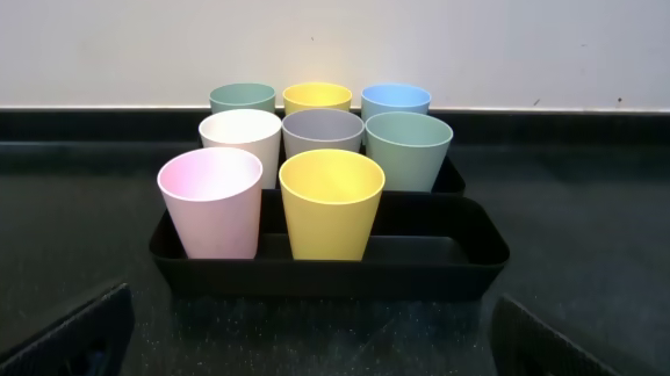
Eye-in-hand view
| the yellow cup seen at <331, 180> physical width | 2.4 in |
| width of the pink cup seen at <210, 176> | 2.5 in |
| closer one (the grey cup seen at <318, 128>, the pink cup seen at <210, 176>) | The pink cup |
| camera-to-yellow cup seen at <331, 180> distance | 11.6 in |
